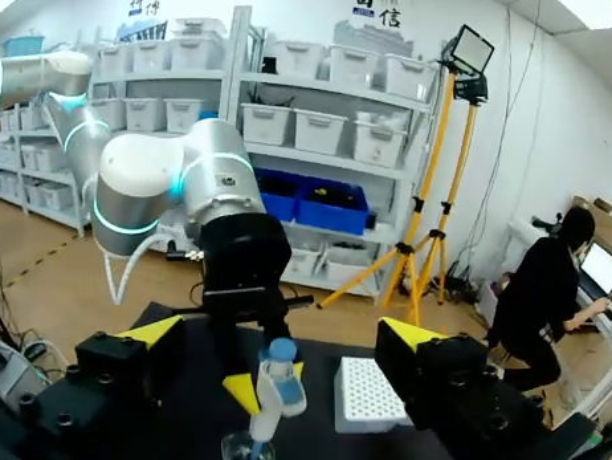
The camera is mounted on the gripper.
How far does the point at (309, 122) lie from the point of view of this shot? Use m. Return JSON. Answer: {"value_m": 1.46}
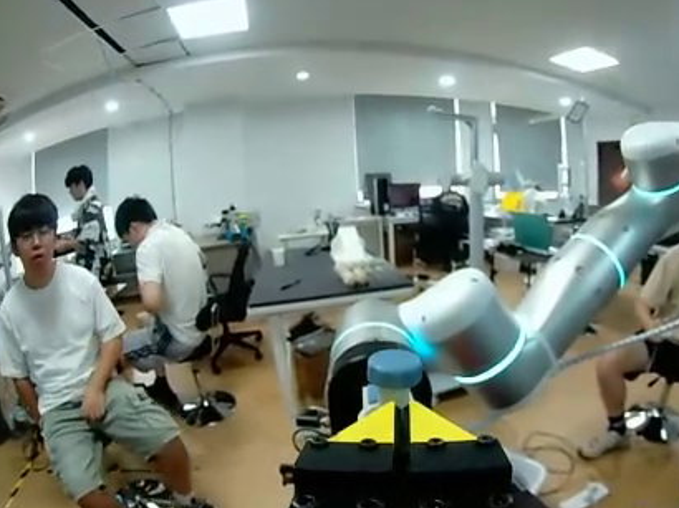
How far does the point at (164, 196) lie from the point of view of this shot? Use m. Return JSON. Answer: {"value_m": 4.52}
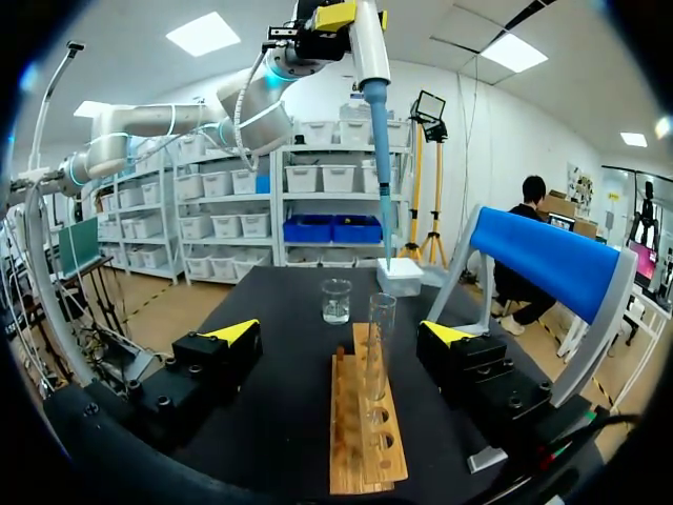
How far does the point at (180, 190) lie from the point of view of this shot? Use m. Return JSON. Answer: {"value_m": 1.74}
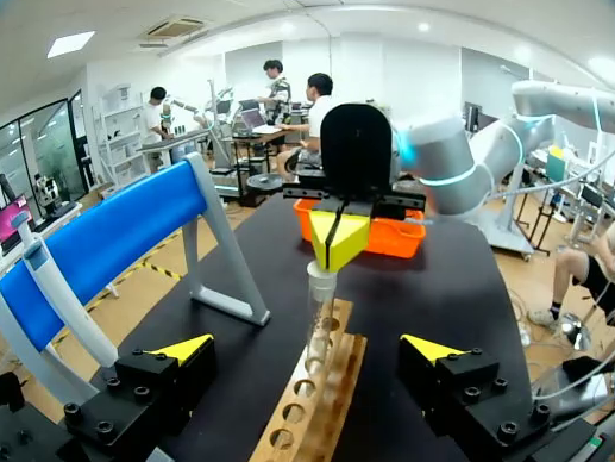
How far does the point at (227, 82) lie from the point of view of this shot? Use m. Return JSON. Answer: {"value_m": 5.34}
